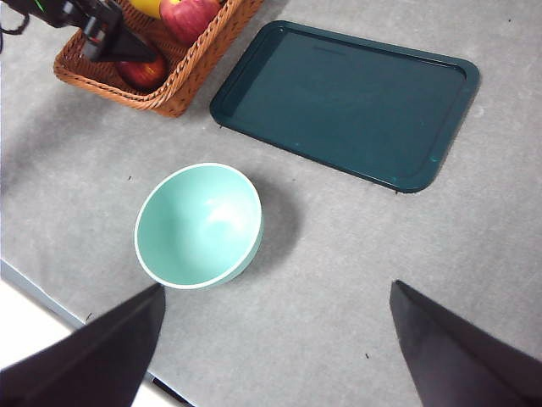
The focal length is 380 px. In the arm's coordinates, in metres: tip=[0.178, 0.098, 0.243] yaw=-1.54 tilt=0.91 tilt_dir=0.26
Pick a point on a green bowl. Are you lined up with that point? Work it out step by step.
Green bowl: at (198, 225)
Going straight down, the gripper lands at: (352, 367)
Error right in the image ≈ -0.146 m
Error up in the image ≈ 0.136 m
Image right, in the arm's axes = (cos(yaw), sin(yaw)) = (cos(-1.54), sin(-1.54)) = (0.031, -1.000)
Image up, in the arm's axes = (-sin(yaw), cos(yaw)) = (1.000, 0.031)
Move = error right × image right + error up × image up = -0.146 × (0.031, -1.000) + 0.136 × (1.000, 0.031) = (0.131, 0.150) m
New position = tip + move = (0.178, 0.098) + (0.131, 0.150) = (0.309, 0.248) m
Distance to move = √(0.131² + 0.150²) = 0.199 m
Lined up (within 0.02 m)? 0.199 ≥ 0.02, so no
